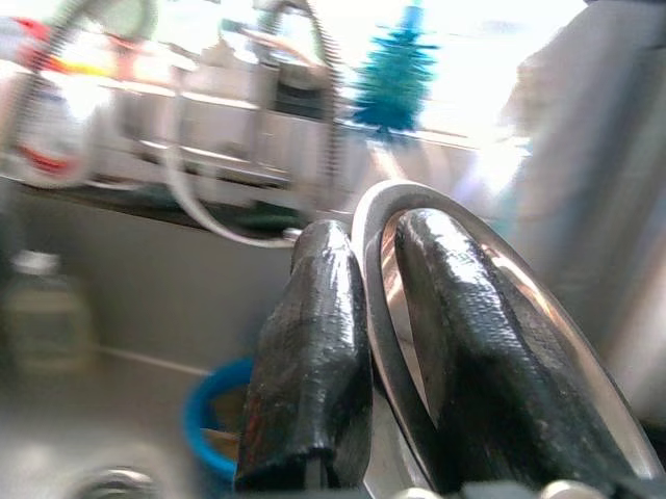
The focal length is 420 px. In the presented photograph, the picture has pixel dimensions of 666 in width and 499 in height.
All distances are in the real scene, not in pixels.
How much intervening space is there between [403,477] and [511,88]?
0.38 meters

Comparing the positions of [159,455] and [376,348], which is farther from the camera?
[159,455]

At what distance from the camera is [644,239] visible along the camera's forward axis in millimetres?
236

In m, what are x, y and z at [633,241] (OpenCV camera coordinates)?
(0.177, -0.001, 0.240)

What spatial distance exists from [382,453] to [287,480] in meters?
0.02

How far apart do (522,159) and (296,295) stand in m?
0.36

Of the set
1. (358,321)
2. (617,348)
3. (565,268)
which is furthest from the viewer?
(565,268)

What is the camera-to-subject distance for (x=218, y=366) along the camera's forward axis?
0.55 metres

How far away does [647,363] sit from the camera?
244 millimetres

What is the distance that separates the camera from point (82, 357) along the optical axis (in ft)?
1.79

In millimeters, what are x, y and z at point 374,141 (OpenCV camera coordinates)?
(33, -75, 310)

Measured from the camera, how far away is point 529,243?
0.34m

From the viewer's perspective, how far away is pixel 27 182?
511 mm

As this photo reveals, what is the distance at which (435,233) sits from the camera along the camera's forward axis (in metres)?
0.08

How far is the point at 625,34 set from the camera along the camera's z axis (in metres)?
0.28

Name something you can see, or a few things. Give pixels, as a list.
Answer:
- round steel plate (543,309)

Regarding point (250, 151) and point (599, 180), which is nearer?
point (599, 180)

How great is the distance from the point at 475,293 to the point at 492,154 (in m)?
0.41
